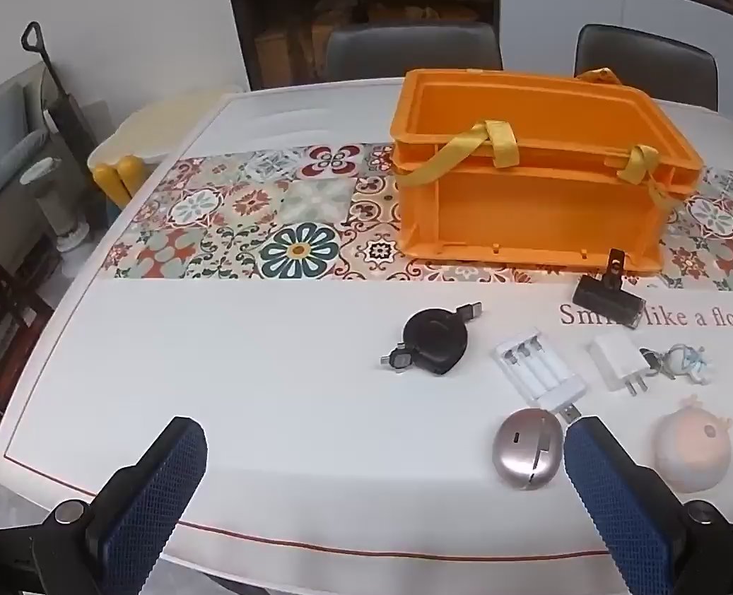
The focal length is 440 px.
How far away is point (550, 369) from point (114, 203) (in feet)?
5.419

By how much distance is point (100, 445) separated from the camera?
0.337 m

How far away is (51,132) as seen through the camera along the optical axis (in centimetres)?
160.6

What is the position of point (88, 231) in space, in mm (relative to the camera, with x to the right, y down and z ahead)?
(-1295, -305, 1702)

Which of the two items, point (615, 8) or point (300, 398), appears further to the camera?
point (615, 8)

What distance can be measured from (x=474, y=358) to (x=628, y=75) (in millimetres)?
823

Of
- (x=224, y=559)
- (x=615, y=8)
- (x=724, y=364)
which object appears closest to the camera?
(x=224, y=559)

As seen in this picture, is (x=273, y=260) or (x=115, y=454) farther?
(x=273, y=260)

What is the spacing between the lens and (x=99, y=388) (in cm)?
38.2

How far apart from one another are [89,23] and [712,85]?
7.680 feet

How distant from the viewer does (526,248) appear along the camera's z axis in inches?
16.65

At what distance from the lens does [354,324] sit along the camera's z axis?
1.328ft

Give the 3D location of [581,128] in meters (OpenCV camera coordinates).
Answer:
(0.263, -0.209, 0.461)

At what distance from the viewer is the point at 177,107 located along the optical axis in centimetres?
159.2

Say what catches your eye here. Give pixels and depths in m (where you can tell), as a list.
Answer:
- orange crate (539,179): 0.357 m
- black retractable cable reel (435,343)
- white plug adapter (616,361): 0.317 m
- white battery charger (539,374): 0.339 m
- round pink gadget (690,444): 0.247 m
- silver oval case (527,447): 0.276 m

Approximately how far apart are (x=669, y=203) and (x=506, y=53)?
103.6 cm

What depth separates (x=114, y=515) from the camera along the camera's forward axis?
0.223 ft

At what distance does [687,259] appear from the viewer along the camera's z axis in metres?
0.412
